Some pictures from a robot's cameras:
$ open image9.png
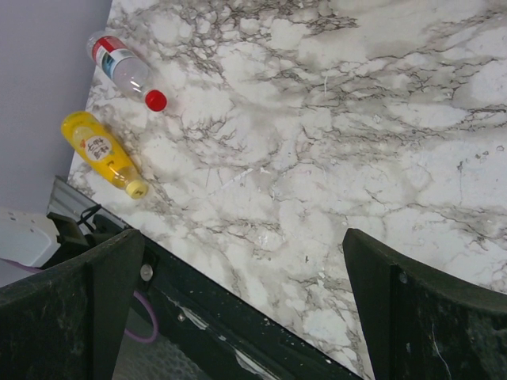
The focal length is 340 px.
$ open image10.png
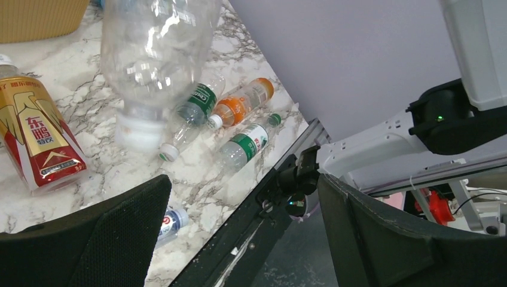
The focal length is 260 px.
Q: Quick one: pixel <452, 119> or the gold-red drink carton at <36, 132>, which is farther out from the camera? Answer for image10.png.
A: Pixel <452, 119>
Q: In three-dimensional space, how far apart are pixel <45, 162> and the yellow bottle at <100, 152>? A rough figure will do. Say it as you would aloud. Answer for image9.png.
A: Twenty-five centimetres
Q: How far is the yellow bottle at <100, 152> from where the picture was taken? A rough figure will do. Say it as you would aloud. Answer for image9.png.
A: Fifty-nine centimetres
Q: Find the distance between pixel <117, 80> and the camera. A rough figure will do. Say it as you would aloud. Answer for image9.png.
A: Fifty-eight centimetres
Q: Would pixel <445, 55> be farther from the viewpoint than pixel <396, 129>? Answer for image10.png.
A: Yes
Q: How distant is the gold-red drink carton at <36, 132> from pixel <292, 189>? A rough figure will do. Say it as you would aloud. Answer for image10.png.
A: Forty-eight centimetres
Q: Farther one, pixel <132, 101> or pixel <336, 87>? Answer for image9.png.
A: Pixel <132, 101>
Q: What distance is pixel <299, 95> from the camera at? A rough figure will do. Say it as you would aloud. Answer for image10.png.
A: Eighty-six centimetres
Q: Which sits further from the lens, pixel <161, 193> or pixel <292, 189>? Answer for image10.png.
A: Pixel <292, 189>
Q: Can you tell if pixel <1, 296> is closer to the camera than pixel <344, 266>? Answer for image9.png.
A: Yes
